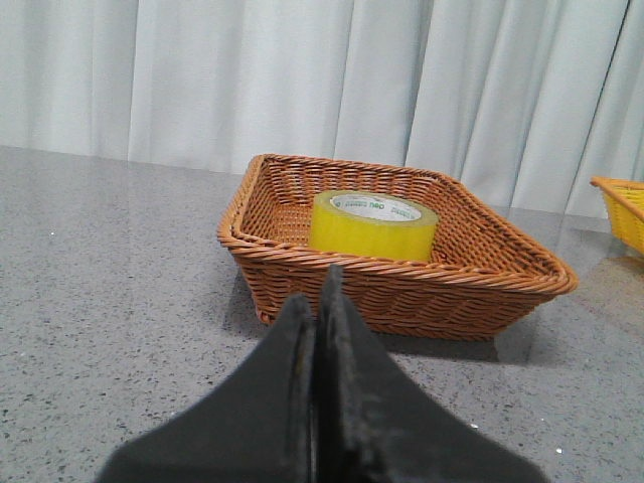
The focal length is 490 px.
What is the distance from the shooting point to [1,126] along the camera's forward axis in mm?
751

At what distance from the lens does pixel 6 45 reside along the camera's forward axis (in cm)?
71.3

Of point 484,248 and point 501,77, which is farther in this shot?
point 501,77

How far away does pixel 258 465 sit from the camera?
0.178 feet

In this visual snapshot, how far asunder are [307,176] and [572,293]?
1.039ft

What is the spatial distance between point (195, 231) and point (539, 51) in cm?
59.5

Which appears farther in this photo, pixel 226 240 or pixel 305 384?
pixel 226 240

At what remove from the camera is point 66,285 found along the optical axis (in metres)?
0.36

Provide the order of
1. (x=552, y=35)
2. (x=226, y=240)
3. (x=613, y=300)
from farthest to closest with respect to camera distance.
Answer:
(x=552, y=35)
(x=613, y=300)
(x=226, y=240)

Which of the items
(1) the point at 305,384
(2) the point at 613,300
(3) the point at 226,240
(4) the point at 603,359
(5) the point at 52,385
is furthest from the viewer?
(2) the point at 613,300

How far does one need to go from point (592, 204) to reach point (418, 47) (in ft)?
1.29

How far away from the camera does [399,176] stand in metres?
0.62

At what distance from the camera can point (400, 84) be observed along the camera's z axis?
0.76 meters

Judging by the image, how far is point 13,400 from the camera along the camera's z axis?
0.795 ft

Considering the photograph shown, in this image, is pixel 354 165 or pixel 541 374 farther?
pixel 354 165

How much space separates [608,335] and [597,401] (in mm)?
114

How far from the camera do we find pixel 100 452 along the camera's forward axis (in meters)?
0.22

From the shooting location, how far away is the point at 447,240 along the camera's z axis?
1.660 ft

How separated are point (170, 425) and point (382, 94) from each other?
2.417ft

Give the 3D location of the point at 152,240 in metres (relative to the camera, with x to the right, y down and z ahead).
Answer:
(-0.162, 0.021, 0.470)

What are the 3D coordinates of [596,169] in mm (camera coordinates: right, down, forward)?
(447, -81, 813)

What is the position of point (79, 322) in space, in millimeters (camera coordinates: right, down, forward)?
(-155, 66, 318)
